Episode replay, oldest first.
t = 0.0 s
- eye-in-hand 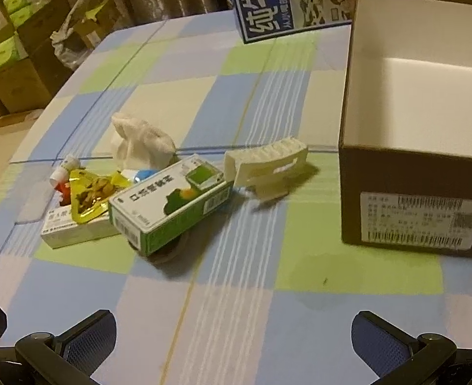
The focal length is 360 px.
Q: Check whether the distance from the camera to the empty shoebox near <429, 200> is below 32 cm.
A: yep
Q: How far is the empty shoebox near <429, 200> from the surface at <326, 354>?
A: approx. 14.0 cm
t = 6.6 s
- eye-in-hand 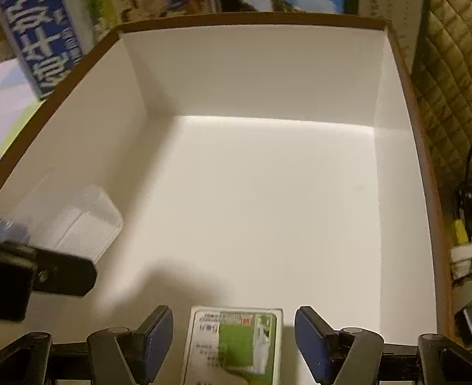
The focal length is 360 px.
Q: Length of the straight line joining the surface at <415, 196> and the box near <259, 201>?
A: approx. 15.0 cm
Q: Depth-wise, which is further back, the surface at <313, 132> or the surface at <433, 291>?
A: the surface at <313, 132>
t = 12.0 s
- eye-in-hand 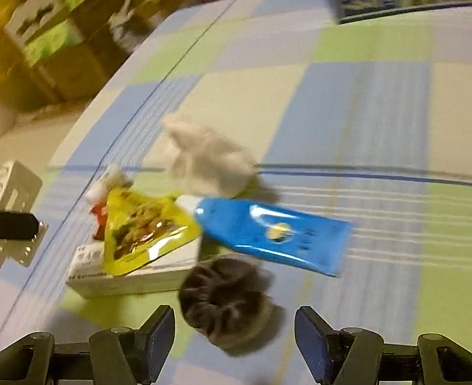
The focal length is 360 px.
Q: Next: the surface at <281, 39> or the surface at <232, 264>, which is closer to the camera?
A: the surface at <232, 264>
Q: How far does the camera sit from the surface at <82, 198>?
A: approx. 40.5 cm
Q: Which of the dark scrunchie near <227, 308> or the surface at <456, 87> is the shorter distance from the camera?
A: the dark scrunchie near <227, 308>
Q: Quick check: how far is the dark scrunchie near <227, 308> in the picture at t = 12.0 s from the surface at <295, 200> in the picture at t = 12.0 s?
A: approx. 11.4 cm
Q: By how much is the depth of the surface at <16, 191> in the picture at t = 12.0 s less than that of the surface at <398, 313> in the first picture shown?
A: 4.4 cm
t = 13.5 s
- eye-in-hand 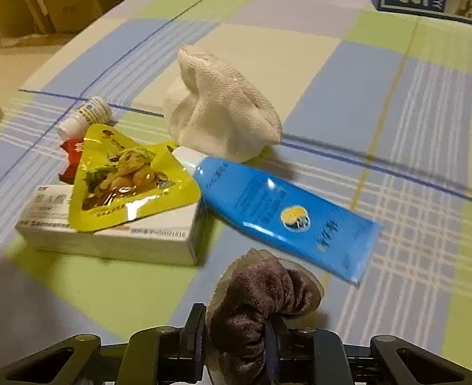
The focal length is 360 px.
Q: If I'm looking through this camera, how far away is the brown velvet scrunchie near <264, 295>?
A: approx. 12.0 cm
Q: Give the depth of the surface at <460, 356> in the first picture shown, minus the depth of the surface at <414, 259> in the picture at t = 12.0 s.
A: -14.9 cm
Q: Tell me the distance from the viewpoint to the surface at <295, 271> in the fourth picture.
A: approx. 13.2 cm
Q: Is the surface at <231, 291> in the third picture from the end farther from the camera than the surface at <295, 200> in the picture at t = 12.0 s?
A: nope
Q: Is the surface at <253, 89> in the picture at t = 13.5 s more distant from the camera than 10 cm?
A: yep
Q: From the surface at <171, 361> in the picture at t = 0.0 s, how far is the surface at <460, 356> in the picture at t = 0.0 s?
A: approx. 25.3 cm
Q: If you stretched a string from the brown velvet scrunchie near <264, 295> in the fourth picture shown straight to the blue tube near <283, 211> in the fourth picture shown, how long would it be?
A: approx. 10.7 cm
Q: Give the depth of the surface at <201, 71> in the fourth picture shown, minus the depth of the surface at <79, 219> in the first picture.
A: -15.3 cm
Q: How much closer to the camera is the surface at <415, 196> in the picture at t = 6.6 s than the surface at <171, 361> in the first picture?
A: 10.6 cm
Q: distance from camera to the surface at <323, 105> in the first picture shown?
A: approx. 45.9 cm
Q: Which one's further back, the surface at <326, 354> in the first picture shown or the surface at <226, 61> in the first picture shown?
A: the surface at <226, 61> in the first picture shown
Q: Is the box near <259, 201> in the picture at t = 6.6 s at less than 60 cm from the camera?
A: yep
